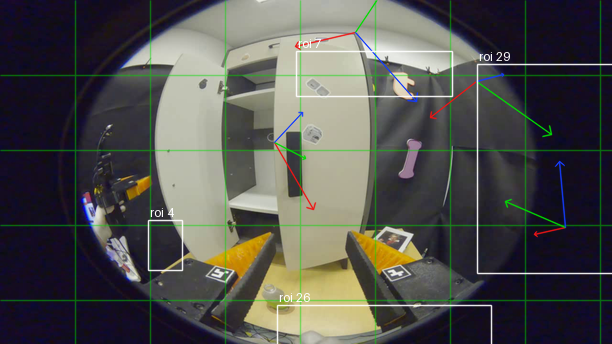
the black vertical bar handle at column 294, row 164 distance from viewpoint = 31.2cm
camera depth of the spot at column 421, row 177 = 85.3cm
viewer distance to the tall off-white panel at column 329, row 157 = 36.0cm
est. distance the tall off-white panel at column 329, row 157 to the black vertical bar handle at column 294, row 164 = 9.6cm
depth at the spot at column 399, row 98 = 78.1cm
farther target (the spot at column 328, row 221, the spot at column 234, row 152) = the spot at column 234, row 152
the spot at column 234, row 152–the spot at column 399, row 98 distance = 107.1cm
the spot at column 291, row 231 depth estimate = 37.0cm
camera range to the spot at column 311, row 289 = 45.6cm
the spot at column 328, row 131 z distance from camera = 34.1cm
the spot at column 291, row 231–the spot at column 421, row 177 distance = 98.4cm
